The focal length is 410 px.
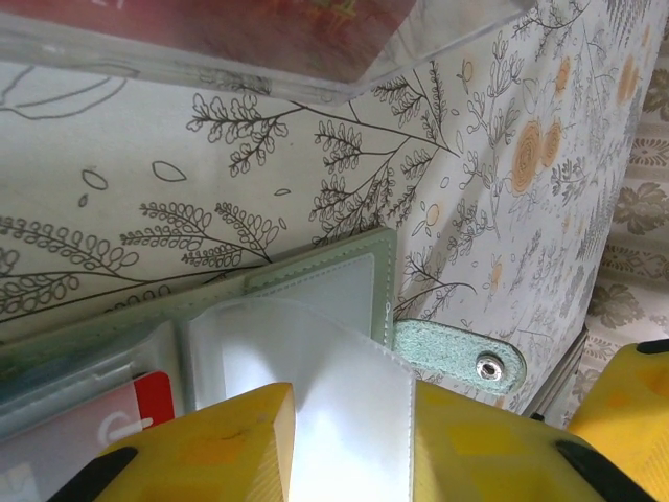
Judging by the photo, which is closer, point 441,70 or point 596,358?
point 441,70

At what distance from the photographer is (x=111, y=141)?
2.74 inches

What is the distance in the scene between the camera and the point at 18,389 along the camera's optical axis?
0.202ft

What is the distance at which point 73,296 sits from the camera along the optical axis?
2.82 inches

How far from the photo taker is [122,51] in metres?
0.067

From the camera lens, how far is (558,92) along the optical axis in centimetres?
23.3

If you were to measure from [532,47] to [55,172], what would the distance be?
7.99 inches

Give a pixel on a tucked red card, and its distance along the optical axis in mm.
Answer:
(156,395), 76 mm

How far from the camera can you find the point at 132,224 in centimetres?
7.6

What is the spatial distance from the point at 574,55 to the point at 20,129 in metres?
0.273

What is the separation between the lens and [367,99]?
0.377 ft

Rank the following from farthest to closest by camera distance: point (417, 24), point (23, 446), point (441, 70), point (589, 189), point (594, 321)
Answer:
point (594, 321) → point (589, 189) → point (441, 70) → point (417, 24) → point (23, 446)

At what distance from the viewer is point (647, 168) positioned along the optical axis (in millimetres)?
497

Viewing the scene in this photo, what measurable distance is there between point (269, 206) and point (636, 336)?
0.627 metres

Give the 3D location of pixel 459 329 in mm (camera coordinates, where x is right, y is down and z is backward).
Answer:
(45, 29, -150)

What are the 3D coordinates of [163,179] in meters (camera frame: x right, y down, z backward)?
(-0.034, -0.014, -0.078)

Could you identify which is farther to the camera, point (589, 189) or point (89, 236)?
point (589, 189)
